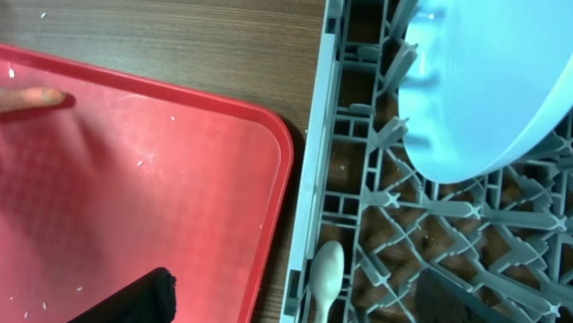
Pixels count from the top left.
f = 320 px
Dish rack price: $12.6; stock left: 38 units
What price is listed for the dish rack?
$12.6

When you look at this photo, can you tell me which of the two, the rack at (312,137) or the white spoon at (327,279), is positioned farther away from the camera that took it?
the white spoon

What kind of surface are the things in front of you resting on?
A brown wood-grain surface

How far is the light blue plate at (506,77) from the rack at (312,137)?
~4.5 in

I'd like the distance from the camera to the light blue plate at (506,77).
~6.7 in

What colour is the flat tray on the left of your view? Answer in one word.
Red

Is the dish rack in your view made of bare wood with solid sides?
No, the rack is grey with an open grid of slots and prongs.

